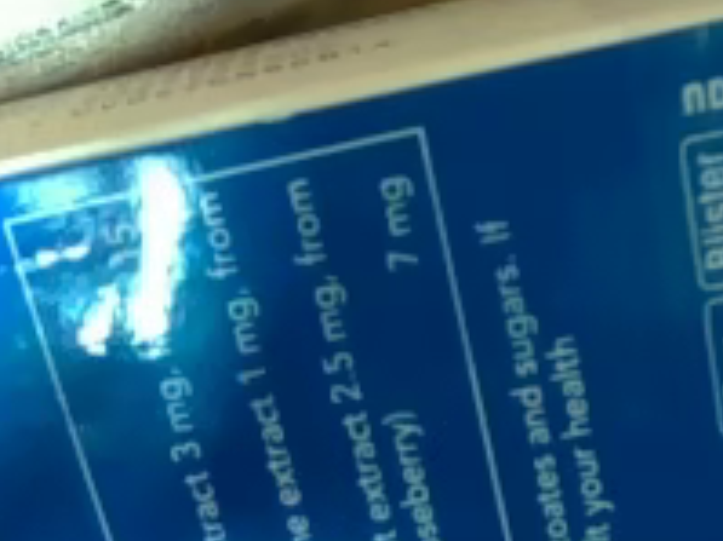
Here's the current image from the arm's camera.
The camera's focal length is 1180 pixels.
At what distance from the camera does the blue box seen at (339,524) appear? Use a full sentence.
Answer:
The depth of the blue box seen at (339,524) is 6.9 centimetres.
Is the separation between the surface at (623,473) and the camera under 10 centimetres? True or false?
Answer:
True.
Range to the surface at (230,288)? Use a full sentence.
Answer:
The depth of the surface at (230,288) is 6.5 centimetres.
